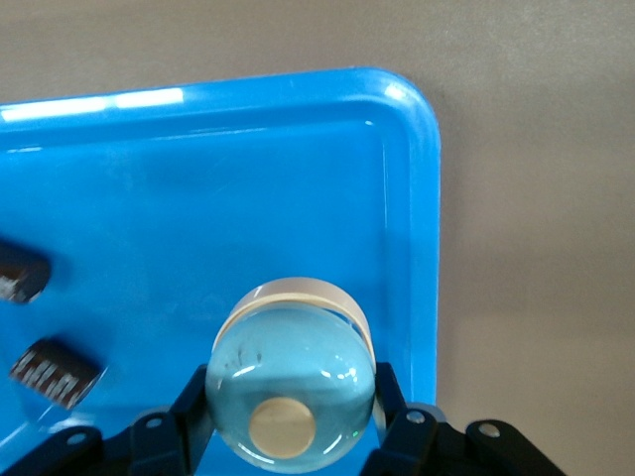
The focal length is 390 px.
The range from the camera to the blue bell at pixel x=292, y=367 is 4.5 in.
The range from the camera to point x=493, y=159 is 8.1 in.
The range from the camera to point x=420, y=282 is 7.8 in.
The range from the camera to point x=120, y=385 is 11.1 in.
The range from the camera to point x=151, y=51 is 8.0 in.
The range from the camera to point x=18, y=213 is 9.5 in.
